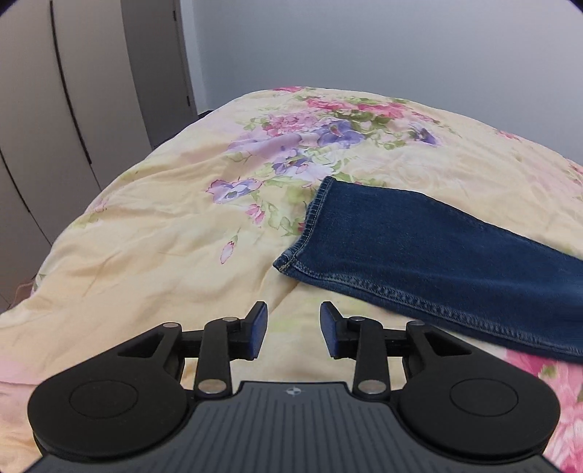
Estimate the distance between the camera and the quilt at [164, 237].
[A] 45.3 centimeters [B] 28.2 centimeters [C] 17.6 centimeters [D] 11.0 centimeters
B
Estimate the distance between the camera and the surface at [175, 37].
[A] 359.3 centimeters [B] 81.0 centimeters [C] 38.5 centimeters [D] 170.6 centimeters
D
Estimate the distance between the camera and the surface at [270, 162].
[A] 40.5 centimeters [B] 64.5 centimeters
A
Estimate the distance between the camera and the surface at [118, 343].
[A] 18.2 centimeters [B] 31.1 centimeters
A
